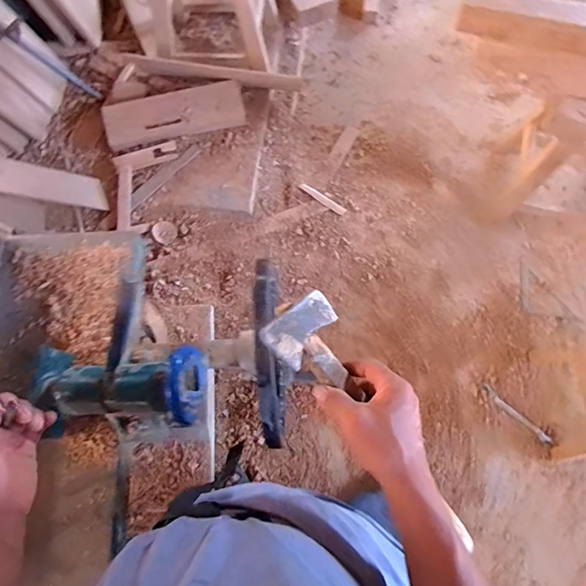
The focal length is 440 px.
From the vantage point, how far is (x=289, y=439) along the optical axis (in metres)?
1.41

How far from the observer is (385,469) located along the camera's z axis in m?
0.39

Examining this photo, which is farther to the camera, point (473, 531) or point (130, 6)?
point (130, 6)

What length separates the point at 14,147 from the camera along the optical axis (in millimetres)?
1744

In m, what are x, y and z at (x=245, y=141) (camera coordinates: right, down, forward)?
(-0.182, -0.579, 1.689)

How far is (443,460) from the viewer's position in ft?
4.55

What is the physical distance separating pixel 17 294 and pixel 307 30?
5.693ft

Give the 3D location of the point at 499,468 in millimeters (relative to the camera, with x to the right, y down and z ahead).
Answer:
(642, 544, 1372)

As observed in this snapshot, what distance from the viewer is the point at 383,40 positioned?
1923mm

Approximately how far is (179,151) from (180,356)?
52.34 inches

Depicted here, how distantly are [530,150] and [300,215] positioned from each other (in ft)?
2.73

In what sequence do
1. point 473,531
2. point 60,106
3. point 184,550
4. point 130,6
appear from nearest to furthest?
point 184,550
point 473,531
point 60,106
point 130,6

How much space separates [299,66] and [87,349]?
1619 mm

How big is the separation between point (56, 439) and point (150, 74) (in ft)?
5.27

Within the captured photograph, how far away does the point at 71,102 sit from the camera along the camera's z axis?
1.81m

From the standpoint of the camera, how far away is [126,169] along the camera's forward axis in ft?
5.37

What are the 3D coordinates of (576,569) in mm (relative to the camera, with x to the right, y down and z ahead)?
(808, 787, 1259)

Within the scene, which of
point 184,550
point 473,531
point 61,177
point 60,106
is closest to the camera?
point 184,550

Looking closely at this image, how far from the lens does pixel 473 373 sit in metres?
1.45

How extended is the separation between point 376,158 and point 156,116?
0.85 metres

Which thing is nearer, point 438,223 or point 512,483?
point 512,483

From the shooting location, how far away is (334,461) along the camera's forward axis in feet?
4.56

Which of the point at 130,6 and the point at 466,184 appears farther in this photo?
the point at 130,6
